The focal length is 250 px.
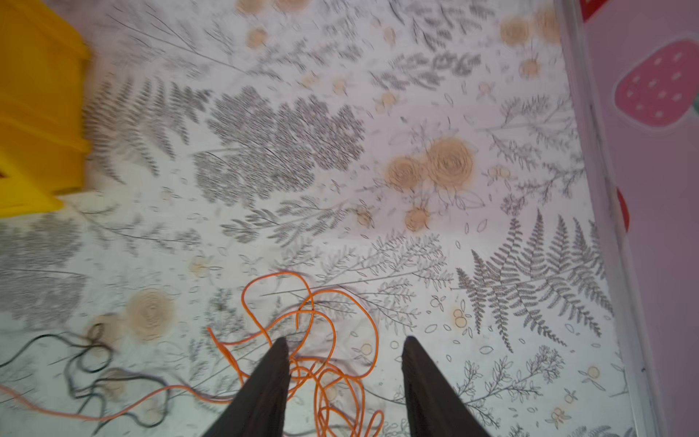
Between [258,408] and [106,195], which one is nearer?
[258,408]

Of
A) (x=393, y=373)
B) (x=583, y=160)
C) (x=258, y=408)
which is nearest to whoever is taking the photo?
(x=258, y=408)

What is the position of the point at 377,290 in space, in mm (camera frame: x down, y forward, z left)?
(60, 202, -26)

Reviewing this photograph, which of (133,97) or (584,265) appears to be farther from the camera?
(133,97)

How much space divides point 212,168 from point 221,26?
0.136 m

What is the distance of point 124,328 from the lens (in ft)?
0.657

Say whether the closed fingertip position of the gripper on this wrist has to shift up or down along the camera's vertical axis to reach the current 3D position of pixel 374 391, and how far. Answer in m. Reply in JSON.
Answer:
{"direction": "down", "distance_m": 0.080}

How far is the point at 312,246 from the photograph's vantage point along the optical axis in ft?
0.682

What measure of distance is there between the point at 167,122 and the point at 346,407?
27.7 centimetres

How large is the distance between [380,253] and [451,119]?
0.131 m

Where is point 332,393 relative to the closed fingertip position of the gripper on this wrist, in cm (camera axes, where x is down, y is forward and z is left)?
(8.2, 9.6, 0.9)

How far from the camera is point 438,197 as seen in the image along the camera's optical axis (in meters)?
0.212

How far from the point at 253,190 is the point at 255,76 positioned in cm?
10.4

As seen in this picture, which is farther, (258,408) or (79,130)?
(79,130)

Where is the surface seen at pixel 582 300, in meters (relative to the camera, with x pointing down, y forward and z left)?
(0.067, 0.198, -0.192)

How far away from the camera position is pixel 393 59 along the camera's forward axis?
0.762 feet

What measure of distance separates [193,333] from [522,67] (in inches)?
14.34

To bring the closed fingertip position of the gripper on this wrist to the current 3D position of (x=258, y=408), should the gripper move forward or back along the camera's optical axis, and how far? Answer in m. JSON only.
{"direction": "back", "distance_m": 0.030}

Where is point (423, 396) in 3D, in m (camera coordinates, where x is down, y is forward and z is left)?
(0.049, 0.070, -0.022)

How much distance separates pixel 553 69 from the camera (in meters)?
0.229

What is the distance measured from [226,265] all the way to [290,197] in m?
0.075

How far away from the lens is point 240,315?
200 millimetres

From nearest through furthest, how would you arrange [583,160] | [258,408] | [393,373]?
[258,408], [393,373], [583,160]

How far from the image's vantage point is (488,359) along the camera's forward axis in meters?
0.193

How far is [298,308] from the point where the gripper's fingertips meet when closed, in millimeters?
115

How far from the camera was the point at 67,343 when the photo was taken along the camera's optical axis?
199 mm

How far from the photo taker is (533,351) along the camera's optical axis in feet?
0.633
